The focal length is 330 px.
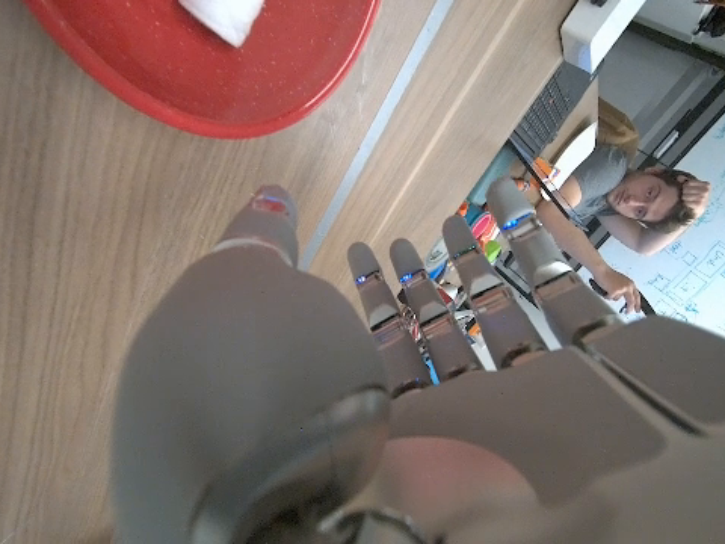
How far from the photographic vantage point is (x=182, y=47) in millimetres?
192

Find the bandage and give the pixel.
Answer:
(227, 18)

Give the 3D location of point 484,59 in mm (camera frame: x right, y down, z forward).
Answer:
(133, -210, 367)

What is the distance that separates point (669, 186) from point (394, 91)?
1316mm

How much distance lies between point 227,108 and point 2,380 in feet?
0.821

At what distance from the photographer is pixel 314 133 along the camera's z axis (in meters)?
0.292

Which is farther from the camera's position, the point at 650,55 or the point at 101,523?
the point at 650,55

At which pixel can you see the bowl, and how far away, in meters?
(271, 91), 0.213 meters

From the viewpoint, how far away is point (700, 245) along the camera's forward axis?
141.5 cm

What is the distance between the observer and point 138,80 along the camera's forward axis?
0.158 m

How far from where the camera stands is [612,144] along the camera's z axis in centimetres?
112.7

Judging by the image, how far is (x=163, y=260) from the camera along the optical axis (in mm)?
276

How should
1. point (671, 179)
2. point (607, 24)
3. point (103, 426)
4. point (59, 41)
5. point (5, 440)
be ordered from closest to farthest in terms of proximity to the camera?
1. point (59, 41)
2. point (5, 440)
3. point (103, 426)
4. point (607, 24)
5. point (671, 179)

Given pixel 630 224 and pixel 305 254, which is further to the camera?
pixel 630 224

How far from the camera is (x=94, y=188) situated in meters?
0.217

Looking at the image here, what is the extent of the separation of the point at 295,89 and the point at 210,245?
0.146m

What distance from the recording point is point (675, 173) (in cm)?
115.4

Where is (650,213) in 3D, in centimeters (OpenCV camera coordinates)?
(102.0, -18.8, 114.7)

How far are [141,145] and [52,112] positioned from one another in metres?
0.041
